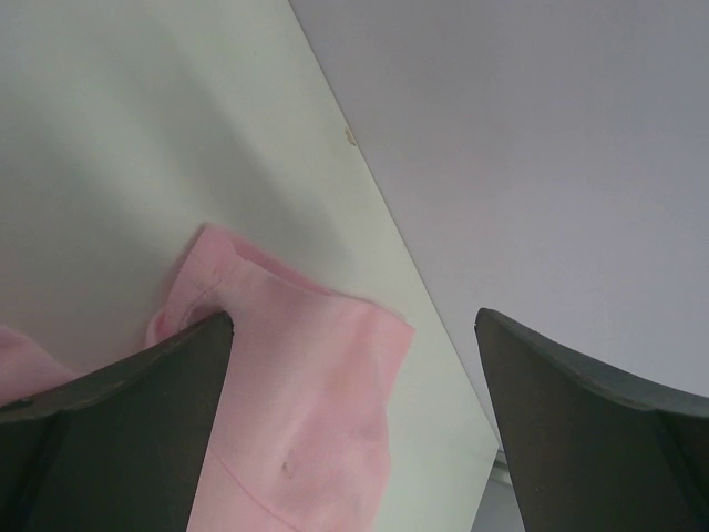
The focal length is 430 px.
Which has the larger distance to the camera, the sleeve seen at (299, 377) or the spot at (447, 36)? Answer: the sleeve seen at (299, 377)
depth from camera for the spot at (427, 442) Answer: approximately 30.7 cm
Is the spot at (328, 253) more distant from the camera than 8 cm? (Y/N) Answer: Y
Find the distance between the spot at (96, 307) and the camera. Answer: approximately 11.6 cm
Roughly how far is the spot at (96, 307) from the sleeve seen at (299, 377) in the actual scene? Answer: approximately 8.3 cm
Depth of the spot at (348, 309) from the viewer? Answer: approximately 20.1 cm
